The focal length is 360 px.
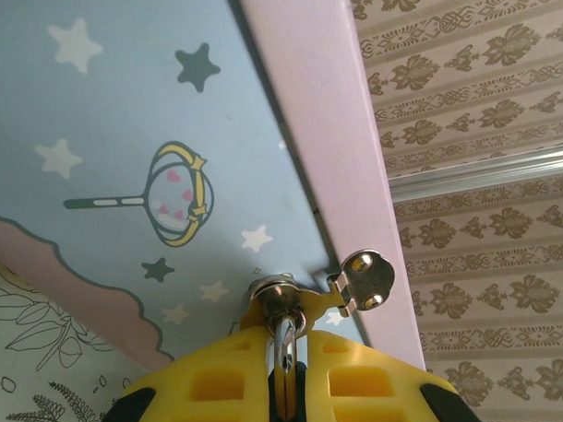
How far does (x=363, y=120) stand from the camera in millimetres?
64

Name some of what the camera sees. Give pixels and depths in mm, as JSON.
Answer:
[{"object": "round metal hasp plate", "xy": [366, 278], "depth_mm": 85}]

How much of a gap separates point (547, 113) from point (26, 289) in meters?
0.781

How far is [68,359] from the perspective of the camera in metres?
0.122

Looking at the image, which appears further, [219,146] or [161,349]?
[161,349]

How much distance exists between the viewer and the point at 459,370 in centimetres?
60.1

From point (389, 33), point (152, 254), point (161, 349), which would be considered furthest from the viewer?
point (389, 33)

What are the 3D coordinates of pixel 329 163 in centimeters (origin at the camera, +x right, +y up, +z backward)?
(0.9, 0.9, -6.9)

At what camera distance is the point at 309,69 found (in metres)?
0.060

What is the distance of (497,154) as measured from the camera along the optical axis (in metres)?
0.724

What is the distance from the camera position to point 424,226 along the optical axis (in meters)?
0.756

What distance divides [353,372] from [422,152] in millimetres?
729

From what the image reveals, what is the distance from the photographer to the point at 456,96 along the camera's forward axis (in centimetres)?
60.6

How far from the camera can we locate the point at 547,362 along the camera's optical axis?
56.3 centimetres

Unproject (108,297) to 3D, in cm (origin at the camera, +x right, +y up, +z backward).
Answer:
(-4.2, -2.1, -8.6)

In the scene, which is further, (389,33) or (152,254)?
(389,33)

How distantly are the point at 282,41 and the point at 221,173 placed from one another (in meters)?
0.027

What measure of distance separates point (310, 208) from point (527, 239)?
2.449ft
